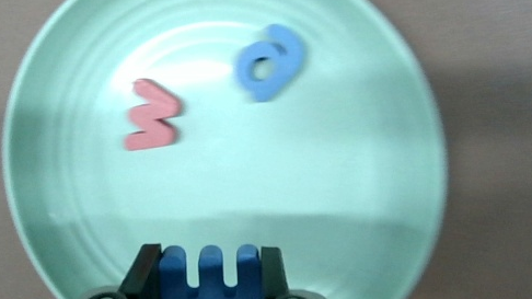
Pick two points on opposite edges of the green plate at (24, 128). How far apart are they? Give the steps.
Physical span: about 19.4 cm
Opposite edges: (6, 117), (442, 138)
Span in the image = sqrt((442 - 6)^2 + (138 - 117)^2) = 437 px
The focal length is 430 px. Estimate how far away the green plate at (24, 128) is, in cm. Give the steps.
Depth = focal length * physical span / span in the image = 430 * 19.4 / 437 = 19.1 cm
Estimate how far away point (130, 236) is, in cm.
22.3
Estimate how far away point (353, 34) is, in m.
0.180
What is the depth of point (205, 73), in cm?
20.5
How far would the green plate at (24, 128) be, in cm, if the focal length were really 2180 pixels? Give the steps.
Depth = focal length * physical span / span in the image = 2180 * 19.4 / 437 = 96.8 cm
